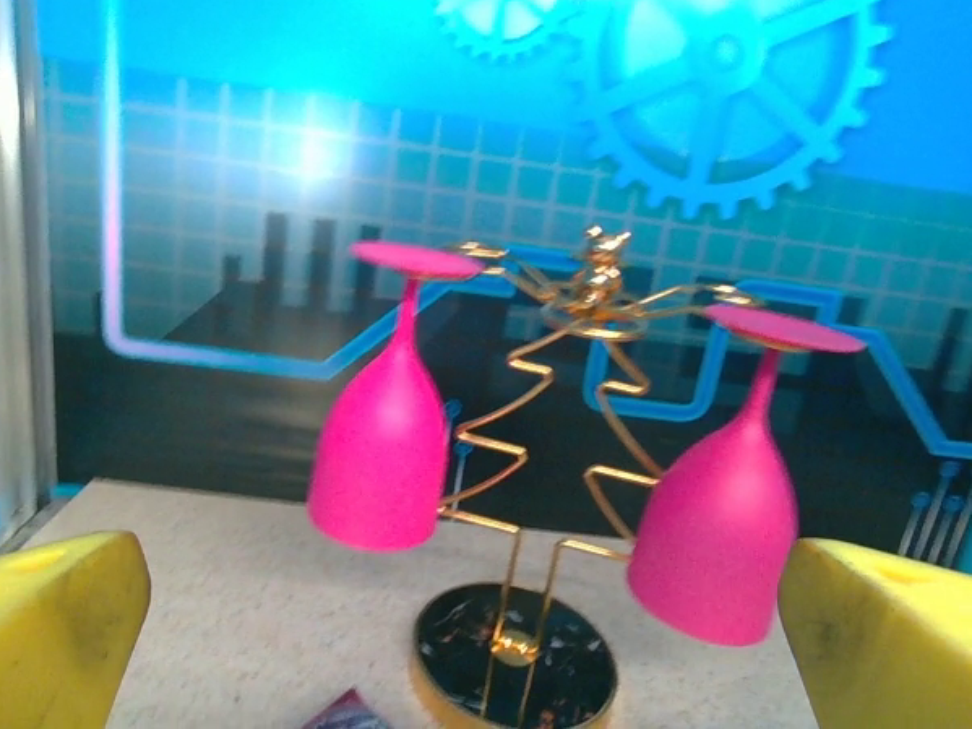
the purple snack packet left-right offset from the gripper axis: 0.073 meters left
the purple snack packet depth along approach from fingertips: 0.183 meters
